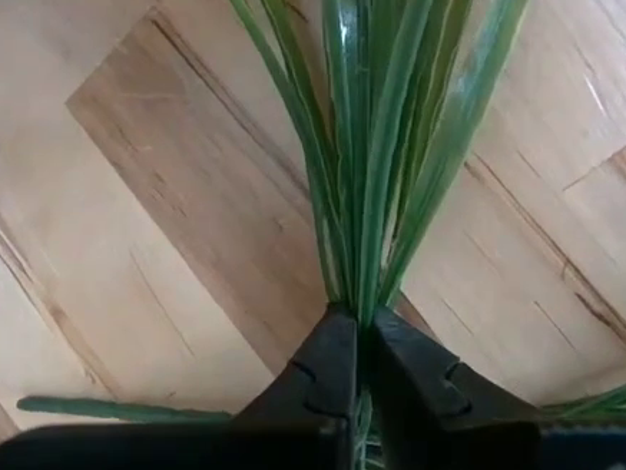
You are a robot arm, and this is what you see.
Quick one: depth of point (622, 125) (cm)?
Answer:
9.9 centimeters.
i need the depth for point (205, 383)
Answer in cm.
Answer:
13.4 centimeters.
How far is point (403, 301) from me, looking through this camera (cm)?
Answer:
11.8 centimeters.
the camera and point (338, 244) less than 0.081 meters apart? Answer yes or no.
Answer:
No.
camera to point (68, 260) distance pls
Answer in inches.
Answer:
5.5 inches.
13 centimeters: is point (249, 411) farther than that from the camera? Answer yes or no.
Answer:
No.
